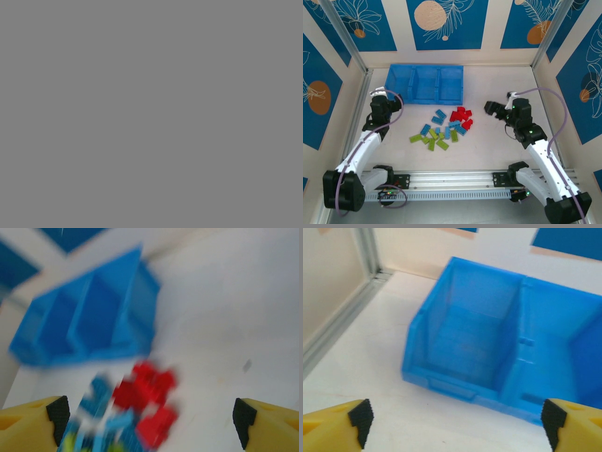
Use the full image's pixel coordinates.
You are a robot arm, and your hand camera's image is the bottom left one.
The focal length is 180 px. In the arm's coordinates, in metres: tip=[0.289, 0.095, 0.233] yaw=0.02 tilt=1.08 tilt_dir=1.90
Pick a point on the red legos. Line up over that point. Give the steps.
Red legos: pixel (149, 391)
Going straight down, the gripper lands at: (229, 432)
Gap right in the picture ~ -0.113 m
Gap up in the picture ~ 0.065 m
Picture right, in the arm's axes = (cos(yaw), sin(yaw)) = (cos(0.02), sin(0.02)) = (1.000, 0.020)
Picture up, in the arm's axes = (-sin(yaw), cos(yaw)) = (-0.020, 1.000)
Move = gap right * picture right + gap up * picture up = -0.113 * (1.000, 0.020) + 0.065 * (-0.020, 1.000) = (-0.114, 0.063) m
Target = tip + move = (0.289, 0.095) + (-0.114, 0.063) = (0.175, 0.158) m
Distance to move = sqrt((-0.114)**2 + 0.063**2) = 0.130 m
Lined up before moving (within 0.02 m)? 0.130 >= 0.02, so no
